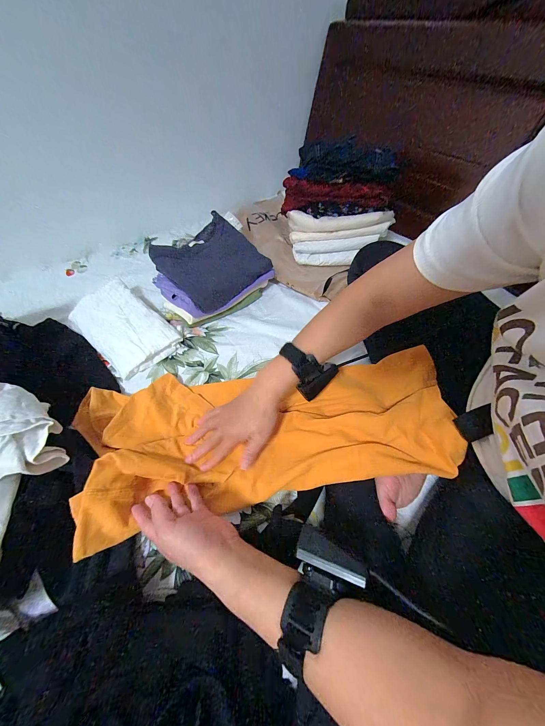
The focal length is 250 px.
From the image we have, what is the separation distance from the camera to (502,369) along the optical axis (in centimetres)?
24.2

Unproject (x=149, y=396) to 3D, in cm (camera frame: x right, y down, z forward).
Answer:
(-22.0, 6.0, 44.7)

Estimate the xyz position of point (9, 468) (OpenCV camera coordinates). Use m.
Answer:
(-0.296, 0.119, 0.280)

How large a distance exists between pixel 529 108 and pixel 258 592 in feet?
2.732

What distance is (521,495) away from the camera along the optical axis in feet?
0.791

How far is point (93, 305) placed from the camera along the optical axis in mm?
553

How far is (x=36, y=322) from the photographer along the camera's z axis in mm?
575

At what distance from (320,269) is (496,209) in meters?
0.498

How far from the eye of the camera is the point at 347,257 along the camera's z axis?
26.10 inches

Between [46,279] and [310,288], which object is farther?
[46,279]

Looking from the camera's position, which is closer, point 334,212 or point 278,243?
point 334,212

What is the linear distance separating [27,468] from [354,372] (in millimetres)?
488

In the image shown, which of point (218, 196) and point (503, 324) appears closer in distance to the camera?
point (503, 324)

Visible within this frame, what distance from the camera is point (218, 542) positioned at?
263mm

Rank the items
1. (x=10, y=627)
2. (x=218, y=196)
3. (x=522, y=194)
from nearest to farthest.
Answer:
(x=522, y=194) < (x=10, y=627) < (x=218, y=196)

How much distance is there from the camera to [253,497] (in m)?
0.354

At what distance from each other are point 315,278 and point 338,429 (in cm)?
40.3

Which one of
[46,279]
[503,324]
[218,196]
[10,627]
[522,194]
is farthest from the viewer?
[218,196]

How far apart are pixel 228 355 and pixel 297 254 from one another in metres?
0.353

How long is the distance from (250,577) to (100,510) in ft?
0.683

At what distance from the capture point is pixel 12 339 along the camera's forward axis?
1.816ft

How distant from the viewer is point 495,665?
17.2cm

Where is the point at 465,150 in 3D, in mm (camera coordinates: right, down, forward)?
(391, -432, 505)
